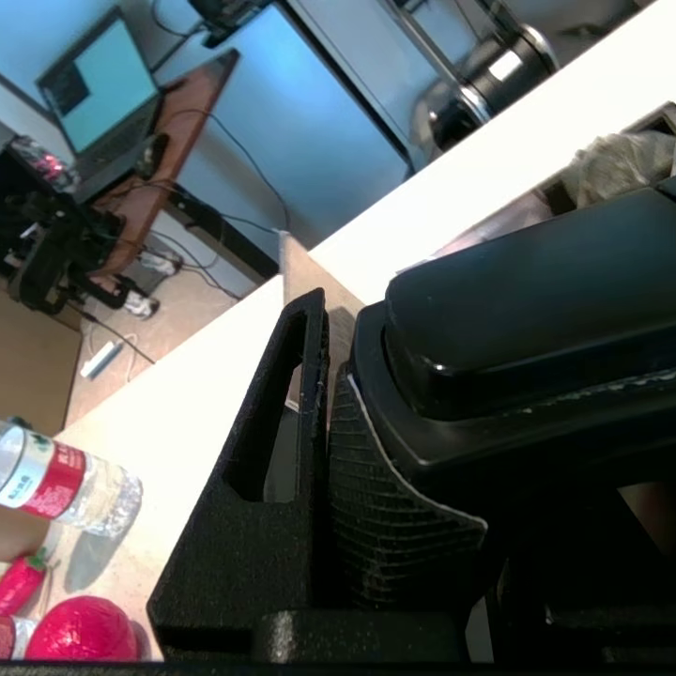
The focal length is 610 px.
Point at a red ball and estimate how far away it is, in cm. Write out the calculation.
Location: (84, 630)
Edges: (35, 629), (132, 629)
Apparent size = 132 − 35 = 97 px
True size ≈ 6.8 cm
Distance = focal length × true size / apparent size = 610 × 6.8 / 97 = 42.8 cm
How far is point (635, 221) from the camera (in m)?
0.081
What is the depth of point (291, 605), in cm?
7.0
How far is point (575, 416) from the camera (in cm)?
6.3
